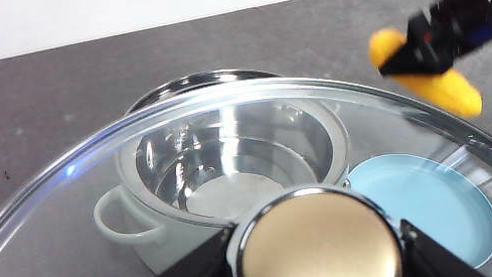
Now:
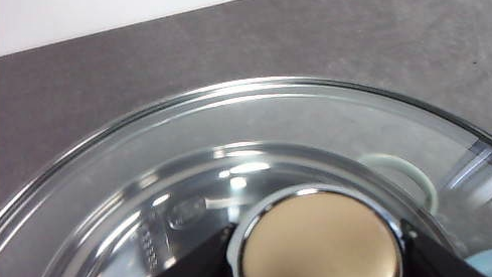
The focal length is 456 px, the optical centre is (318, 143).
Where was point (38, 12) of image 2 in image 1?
[93, 14]
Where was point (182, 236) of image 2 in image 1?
[195, 78]
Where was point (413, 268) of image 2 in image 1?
on the gripper
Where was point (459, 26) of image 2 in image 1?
[399, 29]
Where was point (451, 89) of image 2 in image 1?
hidden
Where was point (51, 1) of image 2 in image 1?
[102, 7]
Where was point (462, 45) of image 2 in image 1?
hidden
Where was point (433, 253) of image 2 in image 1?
on the gripper
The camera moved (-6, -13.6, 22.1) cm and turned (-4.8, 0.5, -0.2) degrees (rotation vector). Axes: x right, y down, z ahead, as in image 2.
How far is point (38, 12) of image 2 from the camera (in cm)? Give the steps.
In image 1: (93, 14)
Lens distortion: small
With the camera's turn undone = (93, 14) rotated by (4.8, -0.5, 0.2) degrees = (82, -30)
Shift in x = 82 - 38 = 44 px
Pixels from centre = 82 - 318 = -236 px
Depth = (focal length × move right - pixels from centre × move ahead) / shift = (456 × (-6) - (-236) × 22.1) / 44 = (-2736 - (-5215.6)) / 44 = 2479.6 / 44 = 56.4 cm
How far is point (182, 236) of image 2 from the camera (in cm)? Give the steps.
In image 1: (195, 78)
Lens distortion: small
With the camera's turn undone = (195, 78) rotated by (4.8, -0.5, 0.2) degrees = (189, 38)
Shift in y = 38 - 236 = -198 px
Pixels from centre = 38 - 143 = -105 px
Depth = (focal length × move down - pixels from centre × move ahead) / shift = (456 × (-13.6) - (-105) × 22.1) / (-198) = (-6201.6 - (-2320.5)) / (-198) = -3881.1 / (-198) = 19.6 cm
